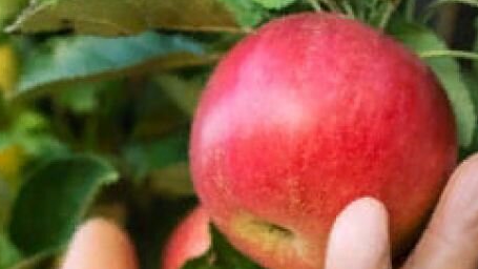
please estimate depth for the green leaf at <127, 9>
55.7 centimeters
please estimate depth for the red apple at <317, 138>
52.8 centimeters
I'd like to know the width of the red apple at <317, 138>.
7.6 centimeters
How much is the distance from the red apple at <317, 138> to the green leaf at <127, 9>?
7.4 centimeters
